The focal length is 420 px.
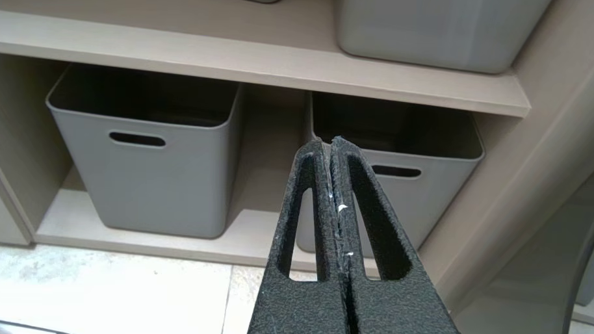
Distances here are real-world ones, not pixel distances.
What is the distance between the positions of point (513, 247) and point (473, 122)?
0.648 ft

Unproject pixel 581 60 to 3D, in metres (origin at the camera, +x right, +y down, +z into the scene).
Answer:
(0.302, -0.114, 0.443)

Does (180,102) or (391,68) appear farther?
(180,102)

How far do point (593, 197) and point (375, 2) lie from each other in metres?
0.307

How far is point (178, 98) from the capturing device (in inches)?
34.53

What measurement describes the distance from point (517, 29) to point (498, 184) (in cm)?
20.7

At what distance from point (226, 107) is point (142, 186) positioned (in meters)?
0.281

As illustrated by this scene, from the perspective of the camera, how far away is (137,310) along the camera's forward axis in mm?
721

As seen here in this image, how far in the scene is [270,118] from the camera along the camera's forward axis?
1.028 meters

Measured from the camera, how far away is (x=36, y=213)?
2.419 feet

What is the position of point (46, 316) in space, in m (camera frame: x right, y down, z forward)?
(-0.423, 0.253, 0.693)

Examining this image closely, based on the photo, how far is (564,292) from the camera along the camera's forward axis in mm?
425

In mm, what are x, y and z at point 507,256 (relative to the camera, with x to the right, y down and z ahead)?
(287, 122, 574)

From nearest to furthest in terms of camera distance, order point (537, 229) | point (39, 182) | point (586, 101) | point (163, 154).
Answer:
point (586, 101), point (537, 229), point (163, 154), point (39, 182)

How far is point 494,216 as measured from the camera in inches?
23.62

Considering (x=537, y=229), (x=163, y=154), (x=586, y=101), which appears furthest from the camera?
(x=163, y=154)

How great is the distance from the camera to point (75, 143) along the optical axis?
60.2cm

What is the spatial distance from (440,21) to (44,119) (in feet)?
2.168

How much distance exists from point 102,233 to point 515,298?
68.3 cm

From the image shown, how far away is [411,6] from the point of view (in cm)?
48.0

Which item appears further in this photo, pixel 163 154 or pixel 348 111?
pixel 348 111

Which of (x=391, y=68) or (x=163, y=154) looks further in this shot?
(x=163, y=154)

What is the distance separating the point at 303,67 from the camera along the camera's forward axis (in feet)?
1.692
